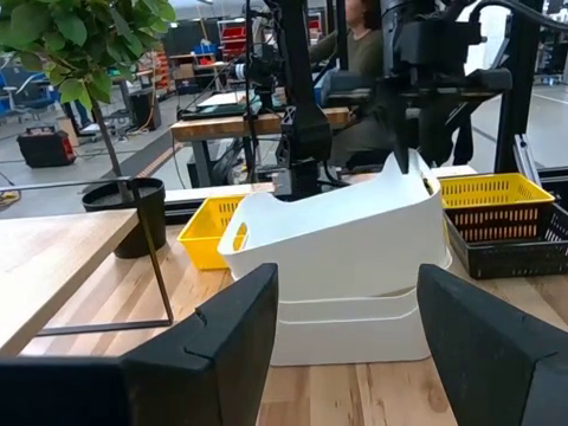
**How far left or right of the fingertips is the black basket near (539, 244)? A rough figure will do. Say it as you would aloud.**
Right: twenty-four centimetres

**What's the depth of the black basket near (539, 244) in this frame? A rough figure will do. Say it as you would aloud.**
Forty-four centimetres

